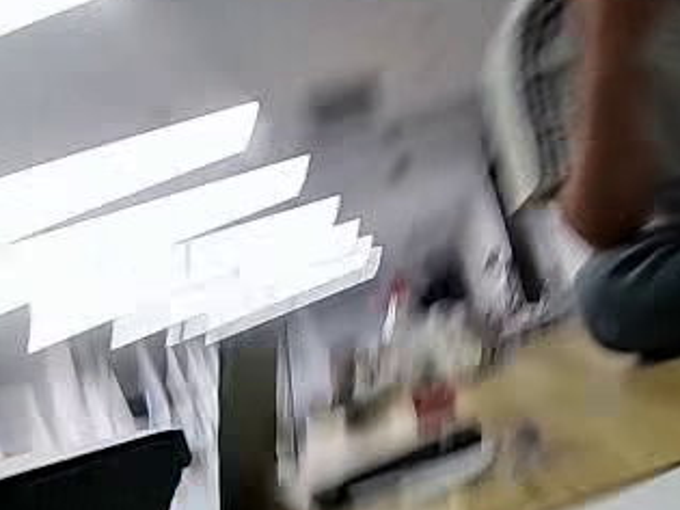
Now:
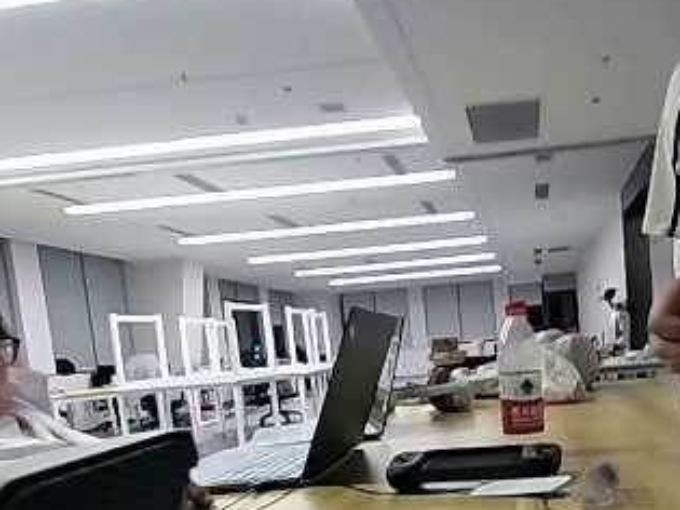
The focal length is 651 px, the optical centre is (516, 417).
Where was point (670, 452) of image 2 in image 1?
[586, 394]
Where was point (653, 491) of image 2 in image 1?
[576, 437]
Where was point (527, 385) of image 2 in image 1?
[431, 366]
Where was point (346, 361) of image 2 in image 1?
[234, 394]
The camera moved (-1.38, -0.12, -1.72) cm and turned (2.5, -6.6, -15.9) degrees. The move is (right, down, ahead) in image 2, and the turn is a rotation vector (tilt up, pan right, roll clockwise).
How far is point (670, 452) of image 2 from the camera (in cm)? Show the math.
Match in image 1: (586, 394)
Lens distortion: small
Corrected for the turn = (586, 394) rotated by (-2.5, 6.6, 15.9) degrees = (662, 453)
Shift in x = 662 - 670 = -8 px, too small to triangulate
Estimated depth ≈ 85.2 cm
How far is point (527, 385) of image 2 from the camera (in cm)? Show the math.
Match in image 1: (431, 366)
Lens distortion: small
Corrected for the turn = (431, 366) rotated by (-2.5, 6.6, 15.9) degrees = (519, 384)
Shift in x = 519 - 527 = -8 px, too small to triangulate
Estimated depth ≈ 90.7 cm
